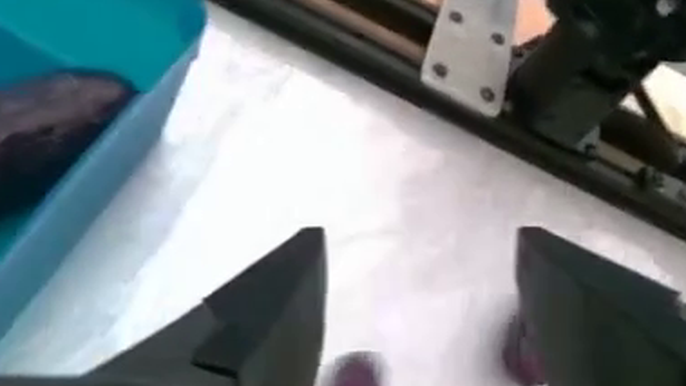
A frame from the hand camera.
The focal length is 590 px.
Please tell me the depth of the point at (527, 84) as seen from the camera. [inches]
The range from the camera to the point at (527, 84) is 12.3 in.

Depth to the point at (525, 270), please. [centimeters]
The camera sees the point at (525, 270) at a depth of 10.6 cm.

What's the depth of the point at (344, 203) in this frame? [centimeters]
Seen from the camera, the point at (344, 203) lies at a depth of 27.1 cm.

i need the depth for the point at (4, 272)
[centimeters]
The camera is separated from the point at (4, 272) by 15.9 cm.

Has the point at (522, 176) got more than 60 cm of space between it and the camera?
Nope.

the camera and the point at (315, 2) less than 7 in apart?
Nope.

